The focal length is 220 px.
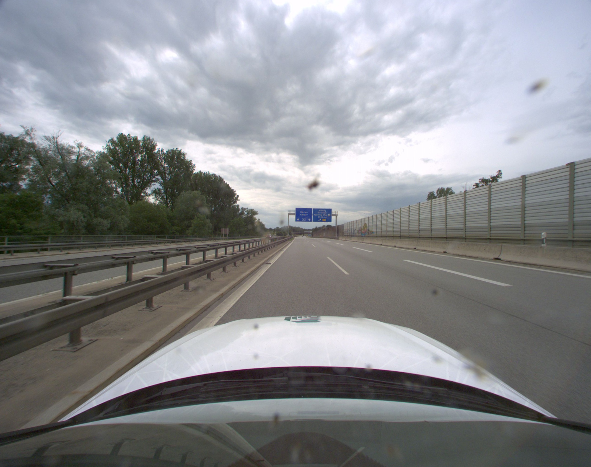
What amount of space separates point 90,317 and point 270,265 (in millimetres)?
8341

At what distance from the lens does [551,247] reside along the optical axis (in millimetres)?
10093

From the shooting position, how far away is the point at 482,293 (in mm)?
5464

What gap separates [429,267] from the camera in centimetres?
979

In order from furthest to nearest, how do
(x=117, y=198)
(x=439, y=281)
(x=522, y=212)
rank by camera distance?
(x=117, y=198), (x=522, y=212), (x=439, y=281)

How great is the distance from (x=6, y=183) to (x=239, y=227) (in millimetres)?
50798

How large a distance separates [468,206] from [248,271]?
50.8 feet

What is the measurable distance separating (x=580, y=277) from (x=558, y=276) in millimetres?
463

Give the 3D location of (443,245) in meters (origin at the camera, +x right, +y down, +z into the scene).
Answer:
(10.26, 0.91, 15.77)

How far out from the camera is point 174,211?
66378mm

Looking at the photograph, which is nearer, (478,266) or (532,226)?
(478,266)

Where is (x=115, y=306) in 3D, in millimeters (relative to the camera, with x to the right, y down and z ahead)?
(-2451, 980, 2949)

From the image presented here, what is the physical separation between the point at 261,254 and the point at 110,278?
9.66m

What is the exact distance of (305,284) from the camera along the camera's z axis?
677 cm

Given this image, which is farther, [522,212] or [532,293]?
[522,212]

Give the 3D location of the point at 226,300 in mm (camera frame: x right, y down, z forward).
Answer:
(-1692, 1567, 5108)

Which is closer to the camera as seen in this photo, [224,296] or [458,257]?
[224,296]

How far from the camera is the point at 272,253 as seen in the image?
16.6m

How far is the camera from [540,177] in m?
10.7

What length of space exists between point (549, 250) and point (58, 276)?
15.3 metres

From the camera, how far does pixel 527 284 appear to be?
20.9 feet

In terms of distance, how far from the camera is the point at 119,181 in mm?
43049

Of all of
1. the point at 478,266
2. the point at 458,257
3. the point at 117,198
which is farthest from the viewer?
the point at 117,198
